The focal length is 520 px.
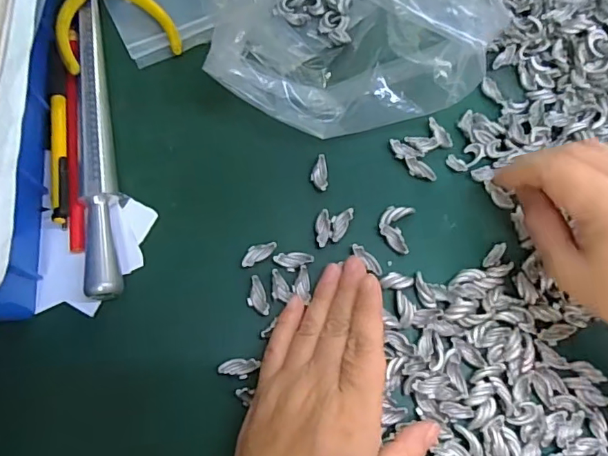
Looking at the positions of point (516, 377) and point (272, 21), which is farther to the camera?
point (272, 21)

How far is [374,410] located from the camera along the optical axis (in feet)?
0.844

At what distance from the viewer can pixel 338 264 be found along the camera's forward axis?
320mm

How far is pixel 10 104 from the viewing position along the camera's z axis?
24.1cm

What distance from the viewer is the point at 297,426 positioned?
10.10 inches

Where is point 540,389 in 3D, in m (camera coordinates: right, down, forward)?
(0.141, 0.097, 0.313)

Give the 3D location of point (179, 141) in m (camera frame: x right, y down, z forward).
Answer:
(-0.084, -0.059, 0.346)

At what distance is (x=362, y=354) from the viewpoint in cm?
27.0

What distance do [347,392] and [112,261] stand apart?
0.156 meters

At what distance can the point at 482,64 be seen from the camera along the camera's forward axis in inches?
11.78

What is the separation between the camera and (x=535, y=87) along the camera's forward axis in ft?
1.229

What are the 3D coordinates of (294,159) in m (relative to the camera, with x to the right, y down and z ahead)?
(-0.007, -0.046, 0.346)

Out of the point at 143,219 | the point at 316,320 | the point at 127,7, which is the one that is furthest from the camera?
the point at 127,7

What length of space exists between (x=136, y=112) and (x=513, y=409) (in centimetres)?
30.2

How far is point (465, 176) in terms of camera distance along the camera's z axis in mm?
351

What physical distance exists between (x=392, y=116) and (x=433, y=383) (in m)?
0.168

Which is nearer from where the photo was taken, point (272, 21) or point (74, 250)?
point (74, 250)

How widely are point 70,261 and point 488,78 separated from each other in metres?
0.312

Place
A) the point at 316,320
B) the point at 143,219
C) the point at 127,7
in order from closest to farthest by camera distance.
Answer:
the point at 316,320, the point at 143,219, the point at 127,7

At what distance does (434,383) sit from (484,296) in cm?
6.3

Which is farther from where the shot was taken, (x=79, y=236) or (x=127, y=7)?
(x=127, y=7)

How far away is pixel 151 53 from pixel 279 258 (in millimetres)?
172

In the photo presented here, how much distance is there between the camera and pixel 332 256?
1.080ft
